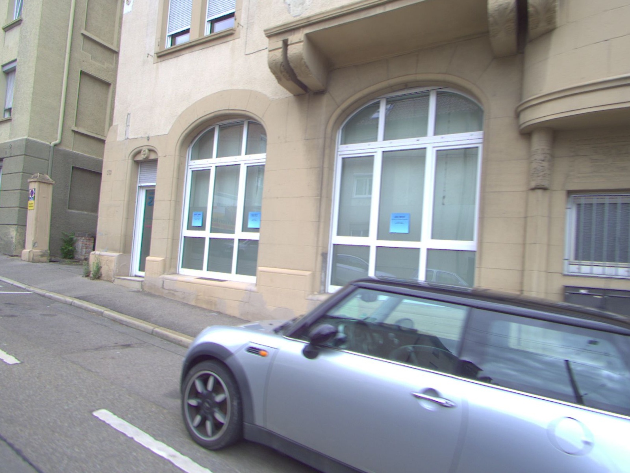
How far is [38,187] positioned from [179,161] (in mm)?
6095

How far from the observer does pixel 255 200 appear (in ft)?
26.1

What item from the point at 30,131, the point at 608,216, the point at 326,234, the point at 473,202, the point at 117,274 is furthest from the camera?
the point at 30,131

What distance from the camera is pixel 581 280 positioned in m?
4.53

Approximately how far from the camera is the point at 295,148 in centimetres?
685

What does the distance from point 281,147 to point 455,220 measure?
325 centimetres

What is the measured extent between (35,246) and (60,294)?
5.14 meters

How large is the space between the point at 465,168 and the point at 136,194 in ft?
24.7

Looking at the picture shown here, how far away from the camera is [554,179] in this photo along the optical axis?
15.6 ft

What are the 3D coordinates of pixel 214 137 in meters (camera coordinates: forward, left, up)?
(8.34, 2.13, 2.03)

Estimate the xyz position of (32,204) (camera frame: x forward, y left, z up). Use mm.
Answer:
(11575, 8352, 911)

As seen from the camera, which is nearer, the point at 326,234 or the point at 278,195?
the point at 326,234

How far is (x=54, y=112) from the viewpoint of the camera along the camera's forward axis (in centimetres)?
1286

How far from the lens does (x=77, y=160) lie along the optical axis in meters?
13.4

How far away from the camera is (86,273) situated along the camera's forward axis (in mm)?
9582

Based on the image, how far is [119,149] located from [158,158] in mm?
1382

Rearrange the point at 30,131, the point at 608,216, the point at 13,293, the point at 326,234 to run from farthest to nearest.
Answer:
the point at 30,131
the point at 13,293
the point at 326,234
the point at 608,216

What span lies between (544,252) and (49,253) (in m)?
12.9

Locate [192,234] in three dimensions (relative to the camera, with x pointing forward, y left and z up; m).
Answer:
(8.47, 2.67, 0.03)

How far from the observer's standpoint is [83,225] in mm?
13651

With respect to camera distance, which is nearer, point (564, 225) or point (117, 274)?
point (564, 225)

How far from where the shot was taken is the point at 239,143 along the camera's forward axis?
329 inches

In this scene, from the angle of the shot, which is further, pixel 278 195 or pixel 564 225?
pixel 278 195
